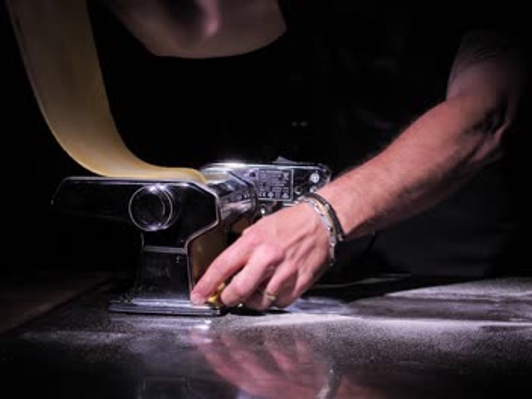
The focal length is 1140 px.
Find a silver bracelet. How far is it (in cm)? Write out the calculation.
Location: (327, 225)
Endpoints: (312, 198), (336, 260)
Size in the image = √((336 − 312)² + (260 − 198)²) = 66 px
Actual size ≈ 6.4 cm
Distance from the camera = focal length × actual size / size in the image = 1140 × 6.4 / 66 = 110.5 cm
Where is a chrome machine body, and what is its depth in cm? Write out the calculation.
Location: (188, 221)
Endpoints: (58, 209), (330, 176)
Size in the image = √((330 − 58)² + (209 − 176)²) = 274 px
Actual size ≈ 26.0 cm
Distance from the camera = focal length × actual size / size in the image = 1140 × 26.0 / 274 = 108.2 cm
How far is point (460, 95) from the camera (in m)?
1.218
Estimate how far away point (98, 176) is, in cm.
108.3
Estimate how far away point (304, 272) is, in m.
1.083
